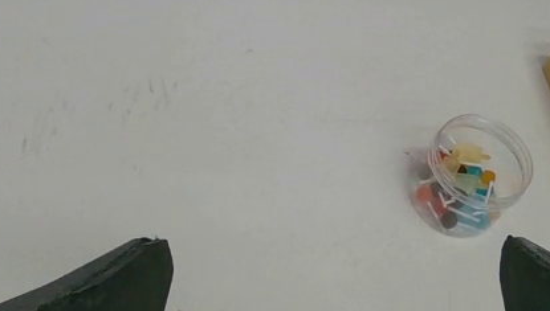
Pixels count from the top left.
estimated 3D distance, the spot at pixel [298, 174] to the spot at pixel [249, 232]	2.7 in
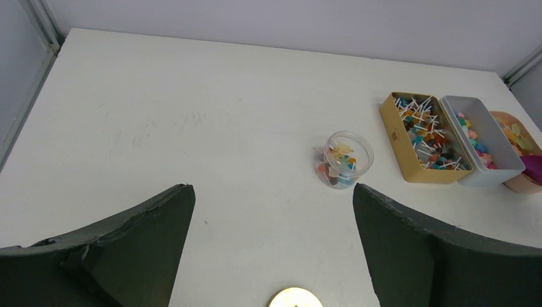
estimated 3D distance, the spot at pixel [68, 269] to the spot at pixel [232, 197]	15.1 in
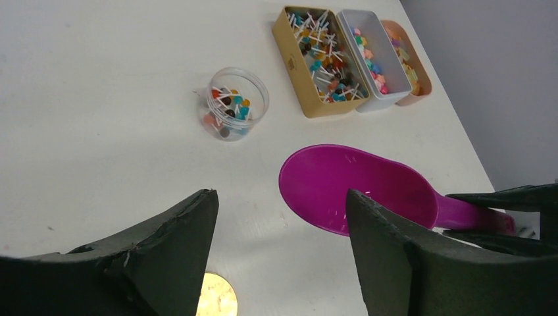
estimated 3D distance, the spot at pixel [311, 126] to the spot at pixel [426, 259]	16.9 in
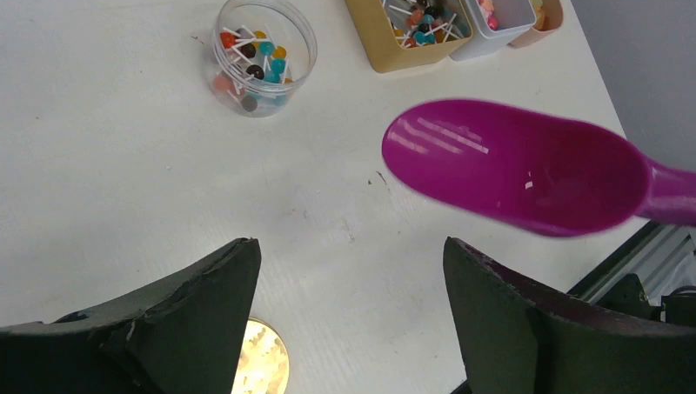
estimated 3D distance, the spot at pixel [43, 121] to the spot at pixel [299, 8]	9.8 in
